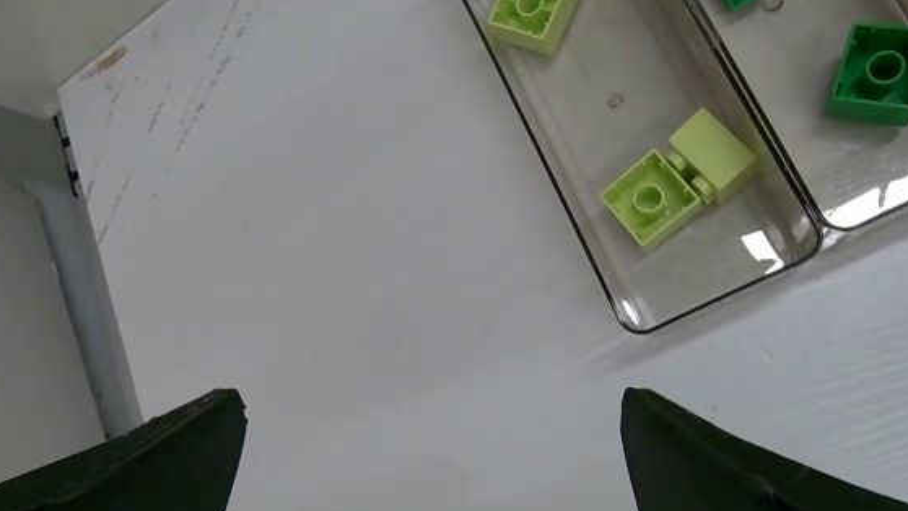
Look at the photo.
* **the yellow-green lego near (710, 157) left-right relation to gripper:** right
* **lateral correction for the green brick near (536, 5) (mm; use signs: + is right):** 48
* **tool tip to the yellow-green lego near (710, 157) along axis (mm):** 139
